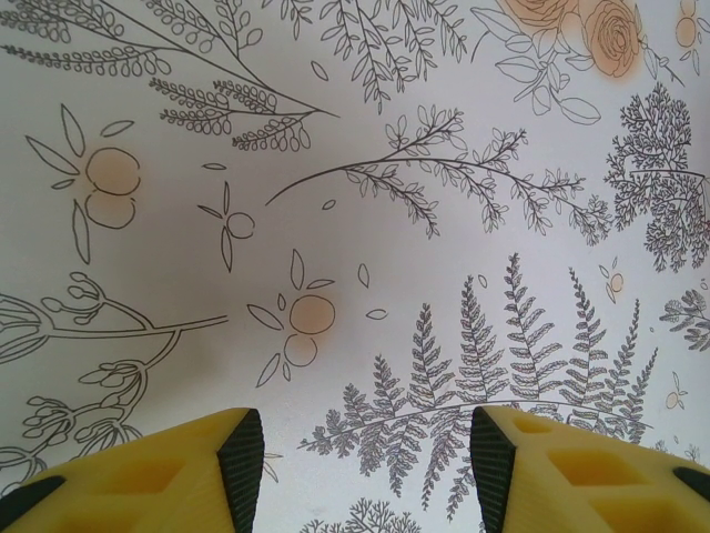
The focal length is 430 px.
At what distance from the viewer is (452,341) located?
139 mm

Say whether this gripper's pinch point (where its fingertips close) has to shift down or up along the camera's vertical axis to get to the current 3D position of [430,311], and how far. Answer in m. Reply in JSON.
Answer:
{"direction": "up", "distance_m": 0.021}

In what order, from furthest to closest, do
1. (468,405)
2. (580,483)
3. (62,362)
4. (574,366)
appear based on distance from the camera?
(574,366), (468,405), (62,362), (580,483)

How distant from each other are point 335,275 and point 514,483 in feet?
0.221

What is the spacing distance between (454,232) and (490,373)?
5.1cm

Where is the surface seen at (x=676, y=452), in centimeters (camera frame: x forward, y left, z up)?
(20.3, -15.0, -8.8)

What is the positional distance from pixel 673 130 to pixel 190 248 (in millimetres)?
190

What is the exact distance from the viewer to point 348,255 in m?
0.120

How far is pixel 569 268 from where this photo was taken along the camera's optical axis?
15.7 centimetres

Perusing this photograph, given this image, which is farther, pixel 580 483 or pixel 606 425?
pixel 606 425

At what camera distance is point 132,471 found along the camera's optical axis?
0.229 feet

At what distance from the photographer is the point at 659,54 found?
16.4 cm

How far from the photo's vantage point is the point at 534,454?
0.223 feet

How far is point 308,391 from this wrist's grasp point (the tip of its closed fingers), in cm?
3.0

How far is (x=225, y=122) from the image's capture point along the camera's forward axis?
0.336 feet

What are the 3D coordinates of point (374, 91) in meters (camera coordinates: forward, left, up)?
(0.117, -0.004, 0.048)

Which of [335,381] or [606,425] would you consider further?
[606,425]

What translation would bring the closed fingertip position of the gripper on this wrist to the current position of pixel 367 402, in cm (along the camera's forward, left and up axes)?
(3.4, -0.1, -0.6)

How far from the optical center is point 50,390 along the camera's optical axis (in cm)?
9.4

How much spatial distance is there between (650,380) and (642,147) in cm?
10.0

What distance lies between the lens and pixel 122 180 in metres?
0.095

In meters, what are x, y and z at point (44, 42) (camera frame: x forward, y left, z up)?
(0.086, 0.063, 0.045)

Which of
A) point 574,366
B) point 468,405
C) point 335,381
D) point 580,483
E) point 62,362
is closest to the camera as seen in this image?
point 580,483

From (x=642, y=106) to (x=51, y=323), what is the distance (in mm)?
203

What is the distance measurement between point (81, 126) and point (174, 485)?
7.5cm

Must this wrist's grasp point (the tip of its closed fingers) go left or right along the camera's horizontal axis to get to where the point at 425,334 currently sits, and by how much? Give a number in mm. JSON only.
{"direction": "right", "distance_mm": 19}

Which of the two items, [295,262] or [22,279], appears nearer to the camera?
[22,279]
